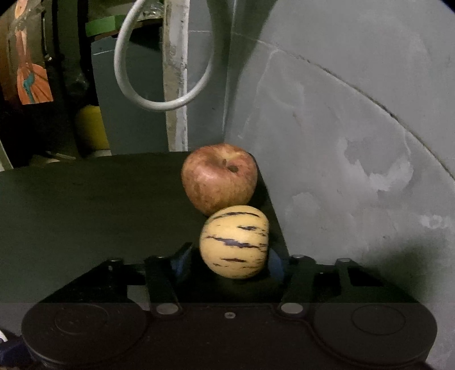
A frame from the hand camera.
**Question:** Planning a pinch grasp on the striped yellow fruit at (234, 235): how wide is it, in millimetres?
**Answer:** 47 mm.

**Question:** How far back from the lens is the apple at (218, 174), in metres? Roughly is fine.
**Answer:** 0.16 m.

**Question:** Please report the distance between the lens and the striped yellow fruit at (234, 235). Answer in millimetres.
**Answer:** 131 mm.

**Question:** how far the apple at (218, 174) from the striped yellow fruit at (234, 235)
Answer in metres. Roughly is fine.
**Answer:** 0.05 m.

